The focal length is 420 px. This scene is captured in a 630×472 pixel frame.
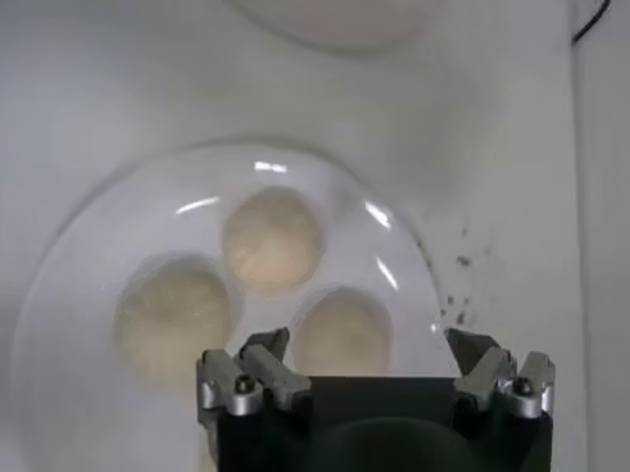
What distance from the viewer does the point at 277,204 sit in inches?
13.82

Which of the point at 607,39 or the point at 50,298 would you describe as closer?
the point at 50,298

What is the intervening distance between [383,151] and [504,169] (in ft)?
0.411

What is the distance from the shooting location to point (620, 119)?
42.6cm

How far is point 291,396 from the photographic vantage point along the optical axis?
5.69 inches

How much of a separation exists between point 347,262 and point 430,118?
15.9 cm

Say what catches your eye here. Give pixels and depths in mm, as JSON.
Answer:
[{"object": "buns", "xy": [270, 239], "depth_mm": 348}]

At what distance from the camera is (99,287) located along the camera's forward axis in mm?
323

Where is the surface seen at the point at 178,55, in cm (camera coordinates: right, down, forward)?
(-11.2, -15.0, 35.8)

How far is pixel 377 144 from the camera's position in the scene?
37.6cm

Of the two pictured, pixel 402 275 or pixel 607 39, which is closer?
pixel 402 275

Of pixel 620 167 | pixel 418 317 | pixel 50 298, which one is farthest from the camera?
pixel 620 167

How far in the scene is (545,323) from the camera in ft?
1.254

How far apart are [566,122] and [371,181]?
0.751 ft

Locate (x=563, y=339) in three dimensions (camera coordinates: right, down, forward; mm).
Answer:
(240, 99, 383)

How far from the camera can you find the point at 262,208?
34.9 centimetres

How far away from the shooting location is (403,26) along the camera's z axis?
0.396m

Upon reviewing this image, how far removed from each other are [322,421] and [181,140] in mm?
274
